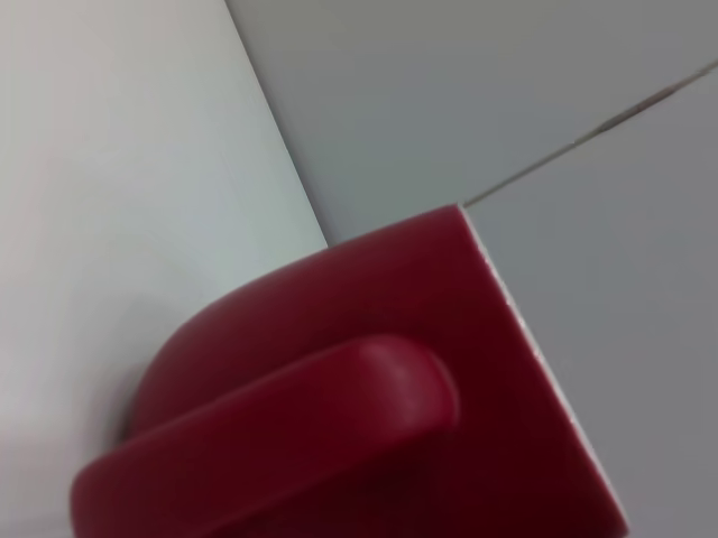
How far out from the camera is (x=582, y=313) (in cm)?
41.4

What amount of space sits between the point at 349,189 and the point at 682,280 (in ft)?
0.692

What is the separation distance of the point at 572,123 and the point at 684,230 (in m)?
0.090

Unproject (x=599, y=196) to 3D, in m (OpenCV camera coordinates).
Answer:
(0.138, -0.044, 0.406)

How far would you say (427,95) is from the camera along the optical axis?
43.4 cm

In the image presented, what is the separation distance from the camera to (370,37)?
0.449 metres

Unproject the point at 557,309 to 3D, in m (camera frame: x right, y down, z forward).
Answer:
(0.116, 0.024, 0.415)

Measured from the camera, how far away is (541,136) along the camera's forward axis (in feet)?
1.343

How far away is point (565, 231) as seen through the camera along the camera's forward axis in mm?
407

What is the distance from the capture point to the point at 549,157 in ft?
1.335

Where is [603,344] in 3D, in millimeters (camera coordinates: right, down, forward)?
(143, 45, 414)

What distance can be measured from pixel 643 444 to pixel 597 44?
242 millimetres

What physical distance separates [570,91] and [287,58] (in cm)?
18.6

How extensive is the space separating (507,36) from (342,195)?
14.2 cm

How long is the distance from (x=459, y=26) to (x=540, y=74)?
0.062 m

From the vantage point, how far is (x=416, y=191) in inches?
17.09

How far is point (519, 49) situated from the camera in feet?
1.371

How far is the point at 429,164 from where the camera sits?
43.0 centimetres
